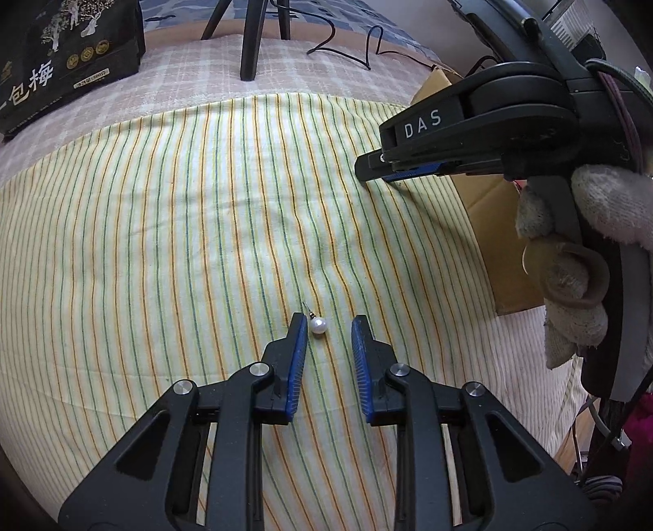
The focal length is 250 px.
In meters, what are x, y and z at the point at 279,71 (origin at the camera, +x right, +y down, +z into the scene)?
(-0.049, -0.191, 0.203)

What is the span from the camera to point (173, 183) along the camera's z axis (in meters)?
0.128

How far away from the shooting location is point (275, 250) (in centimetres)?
13.6

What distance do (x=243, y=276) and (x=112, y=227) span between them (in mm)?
89

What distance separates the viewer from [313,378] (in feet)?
0.385

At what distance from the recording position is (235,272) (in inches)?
4.89

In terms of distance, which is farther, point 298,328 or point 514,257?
point 514,257

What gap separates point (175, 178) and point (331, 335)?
13.2 cm

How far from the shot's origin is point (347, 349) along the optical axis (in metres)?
0.128

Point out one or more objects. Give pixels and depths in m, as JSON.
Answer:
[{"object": "striped cloth", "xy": [171, 228], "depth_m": 0.120}]

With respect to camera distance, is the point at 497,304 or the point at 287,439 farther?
the point at 497,304

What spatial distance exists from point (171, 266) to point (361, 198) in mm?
126

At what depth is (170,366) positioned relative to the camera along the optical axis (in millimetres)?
97

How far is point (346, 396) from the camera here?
119 mm

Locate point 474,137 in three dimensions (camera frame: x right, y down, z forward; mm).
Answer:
(48, -39, 65)

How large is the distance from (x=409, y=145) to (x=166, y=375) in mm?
152

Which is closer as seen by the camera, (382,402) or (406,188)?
(382,402)

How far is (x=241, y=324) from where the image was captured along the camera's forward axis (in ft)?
0.382
